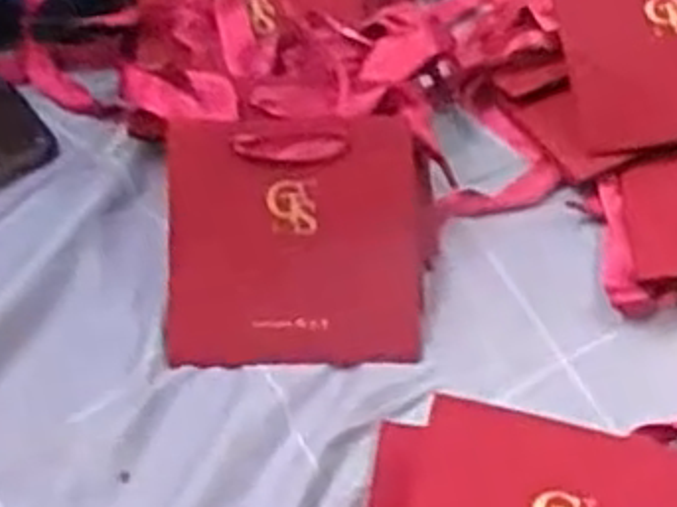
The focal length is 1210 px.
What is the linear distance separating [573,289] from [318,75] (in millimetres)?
197

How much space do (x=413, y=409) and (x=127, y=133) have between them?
24.8 centimetres

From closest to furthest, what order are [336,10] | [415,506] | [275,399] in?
[415,506], [275,399], [336,10]

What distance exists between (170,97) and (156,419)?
19.0 centimetres

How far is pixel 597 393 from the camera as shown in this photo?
68.8 cm

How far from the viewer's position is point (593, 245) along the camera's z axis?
734 mm

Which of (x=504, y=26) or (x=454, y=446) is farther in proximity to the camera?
(x=504, y=26)

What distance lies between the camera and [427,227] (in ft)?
2.561

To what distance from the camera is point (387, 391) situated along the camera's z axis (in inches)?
26.47

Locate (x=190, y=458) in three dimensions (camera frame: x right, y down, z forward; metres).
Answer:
(-0.078, 0.108, 0.634)

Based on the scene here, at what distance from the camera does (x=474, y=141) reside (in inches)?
31.02

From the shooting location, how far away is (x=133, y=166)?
29.04 inches

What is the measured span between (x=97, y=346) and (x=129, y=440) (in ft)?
0.192

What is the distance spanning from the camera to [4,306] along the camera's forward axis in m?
0.672

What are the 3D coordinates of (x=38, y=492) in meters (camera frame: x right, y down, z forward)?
(-0.154, 0.123, 0.616)

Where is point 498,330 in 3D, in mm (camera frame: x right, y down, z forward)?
(92, 44, 704)

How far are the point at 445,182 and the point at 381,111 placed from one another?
7.2 centimetres

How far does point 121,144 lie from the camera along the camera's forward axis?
747mm

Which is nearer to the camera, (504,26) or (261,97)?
(261,97)

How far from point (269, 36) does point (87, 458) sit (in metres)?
0.282

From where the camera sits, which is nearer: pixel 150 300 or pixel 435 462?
pixel 435 462

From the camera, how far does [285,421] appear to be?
64.4cm

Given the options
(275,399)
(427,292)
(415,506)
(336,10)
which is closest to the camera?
(415,506)
